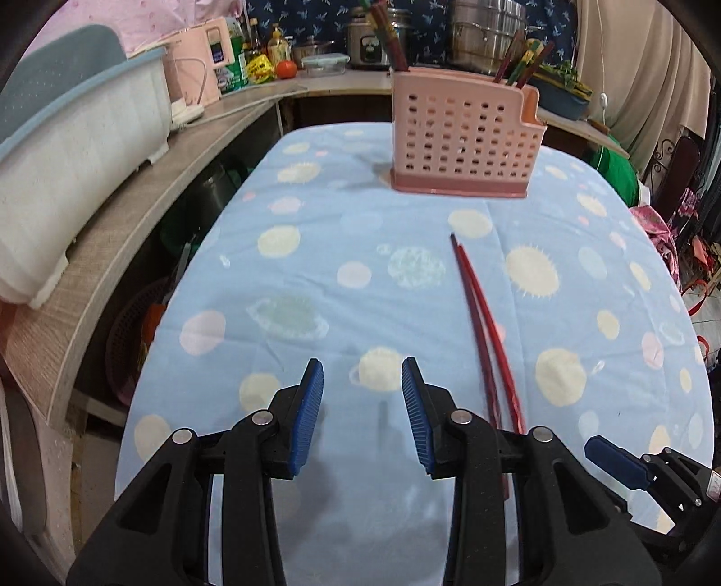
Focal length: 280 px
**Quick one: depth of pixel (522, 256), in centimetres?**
24.8 cm.

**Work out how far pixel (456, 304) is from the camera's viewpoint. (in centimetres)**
22.0 cm.

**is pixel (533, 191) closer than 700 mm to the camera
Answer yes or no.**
Yes.

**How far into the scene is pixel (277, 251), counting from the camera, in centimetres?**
26.3 cm.

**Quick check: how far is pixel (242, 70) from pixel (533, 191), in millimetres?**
844 mm.

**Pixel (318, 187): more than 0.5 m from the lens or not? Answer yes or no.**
No.

